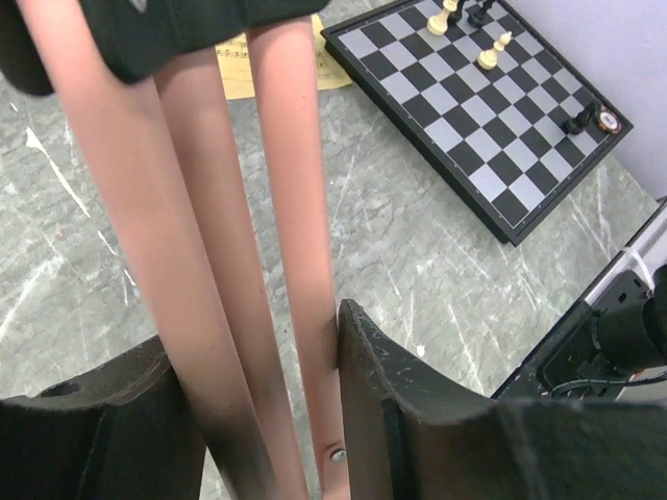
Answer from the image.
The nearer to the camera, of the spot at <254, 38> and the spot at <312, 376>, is the spot at <254, 38>.
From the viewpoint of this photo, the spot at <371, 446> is 7.1 centimetres away.
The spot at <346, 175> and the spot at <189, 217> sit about 39.3 centimetres from each other.
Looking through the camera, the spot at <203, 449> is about 10.9 centimetres away.
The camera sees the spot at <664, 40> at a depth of 56.7 centimetres.
